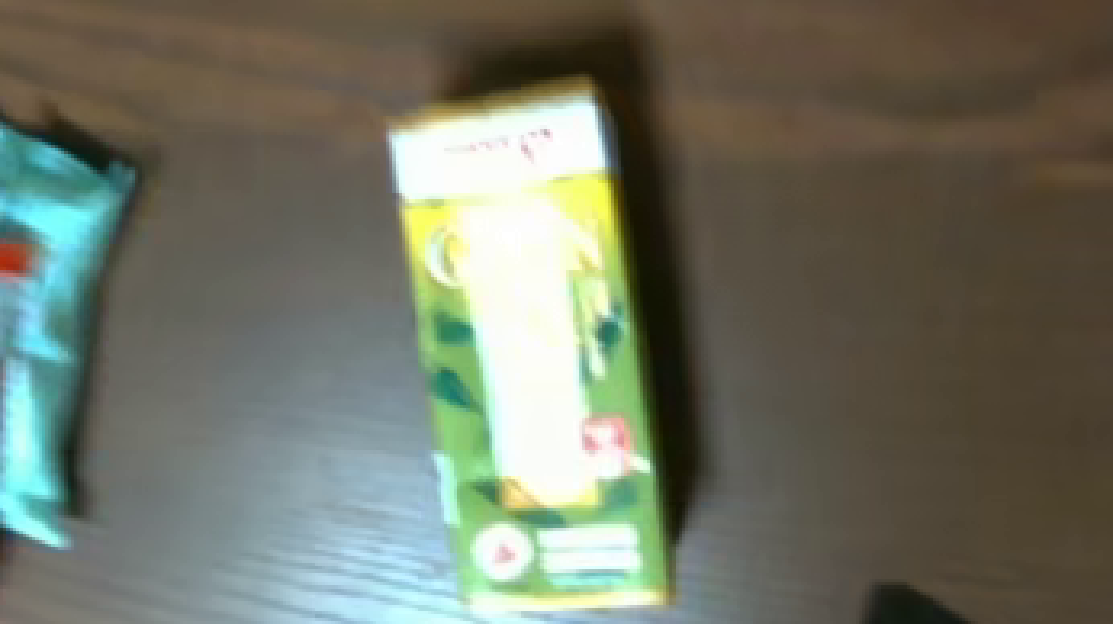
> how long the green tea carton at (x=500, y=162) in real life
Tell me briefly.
130mm.
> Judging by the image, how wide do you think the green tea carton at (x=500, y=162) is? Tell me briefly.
Somewhere near 55mm.
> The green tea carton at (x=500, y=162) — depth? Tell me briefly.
About 262mm.
